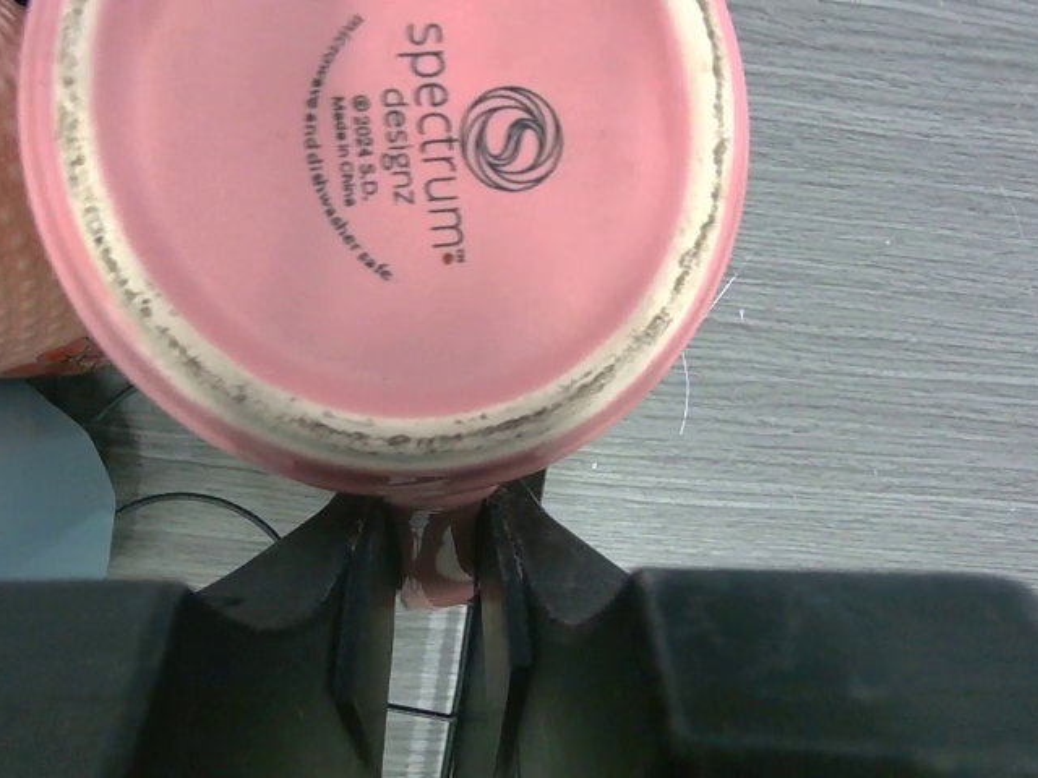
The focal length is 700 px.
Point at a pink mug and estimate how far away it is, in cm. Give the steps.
Pixel: (388, 201)
Edge pixels: (73, 302), (711, 302)
Apparent size = 711 - 73 = 638 px
Physical size ~ 7.9 cm
Distance = focal length * physical size / apparent size = 700 * 7.9 / 638 = 8.7 cm
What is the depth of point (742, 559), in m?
0.238
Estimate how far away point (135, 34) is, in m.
0.078
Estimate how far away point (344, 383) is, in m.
0.086
